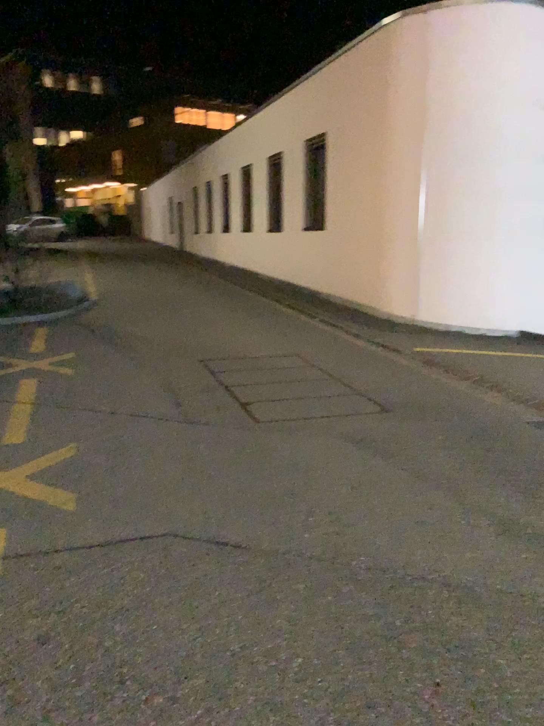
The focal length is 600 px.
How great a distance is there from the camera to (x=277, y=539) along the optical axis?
2945mm

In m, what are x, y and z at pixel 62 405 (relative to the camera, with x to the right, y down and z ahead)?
(-1.67, 0.40, 4.83)

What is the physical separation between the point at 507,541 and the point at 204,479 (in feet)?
5.55

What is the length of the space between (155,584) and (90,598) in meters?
0.27

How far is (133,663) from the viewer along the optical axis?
6.86 feet

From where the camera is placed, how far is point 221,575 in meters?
2.63

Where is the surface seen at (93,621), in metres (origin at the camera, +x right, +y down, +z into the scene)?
(-0.68, 1.02, 2.31)

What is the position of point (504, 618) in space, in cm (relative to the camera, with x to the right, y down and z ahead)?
(93, 105, 240)

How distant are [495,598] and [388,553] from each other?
51cm

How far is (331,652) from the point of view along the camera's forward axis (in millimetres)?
2178

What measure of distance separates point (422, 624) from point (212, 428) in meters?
2.41

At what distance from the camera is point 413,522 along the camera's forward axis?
3148 millimetres

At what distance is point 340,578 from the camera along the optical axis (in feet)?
8.65

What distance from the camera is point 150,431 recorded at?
14.3 feet

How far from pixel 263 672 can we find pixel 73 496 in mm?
1651

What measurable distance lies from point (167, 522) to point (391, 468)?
152 centimetres

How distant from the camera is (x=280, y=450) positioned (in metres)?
4.07

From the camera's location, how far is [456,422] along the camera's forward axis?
482 cm
